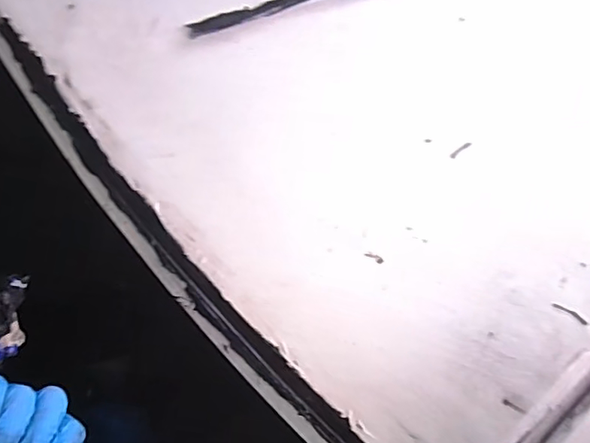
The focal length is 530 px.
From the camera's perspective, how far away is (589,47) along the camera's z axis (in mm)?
650

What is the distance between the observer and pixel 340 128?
0.53m

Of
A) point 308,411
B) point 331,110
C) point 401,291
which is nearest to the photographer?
point 308,411

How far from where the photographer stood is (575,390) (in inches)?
16.93

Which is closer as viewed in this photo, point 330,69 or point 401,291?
point 401,291

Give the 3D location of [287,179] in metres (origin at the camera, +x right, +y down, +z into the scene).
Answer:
(-0.009, -0.037, 0.498)

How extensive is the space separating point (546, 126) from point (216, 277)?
14.16 inches

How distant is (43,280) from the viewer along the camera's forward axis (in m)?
0.47

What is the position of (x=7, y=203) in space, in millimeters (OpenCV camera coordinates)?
(-280, -17, 491)

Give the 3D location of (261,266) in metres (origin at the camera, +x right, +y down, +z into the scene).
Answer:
(-0.030, 0.040, 0.452)

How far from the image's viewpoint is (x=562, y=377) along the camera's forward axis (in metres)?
0.43

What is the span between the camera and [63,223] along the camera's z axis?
1.587 ft

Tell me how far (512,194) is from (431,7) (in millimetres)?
271

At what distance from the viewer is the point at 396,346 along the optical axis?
42.4 centimetres

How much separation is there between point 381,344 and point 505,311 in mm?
110

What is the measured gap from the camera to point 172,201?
0.48m

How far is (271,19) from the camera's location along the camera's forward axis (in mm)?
604

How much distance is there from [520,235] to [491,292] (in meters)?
0.06

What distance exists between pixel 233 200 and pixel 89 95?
203mm

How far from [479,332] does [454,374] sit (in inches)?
1.70

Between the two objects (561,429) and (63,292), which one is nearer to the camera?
(561,429)

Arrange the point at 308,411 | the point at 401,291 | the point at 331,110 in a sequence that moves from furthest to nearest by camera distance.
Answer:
the point at 331,110
the point at 401,291
the point at 308,411

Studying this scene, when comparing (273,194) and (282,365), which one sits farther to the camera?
(273,194)
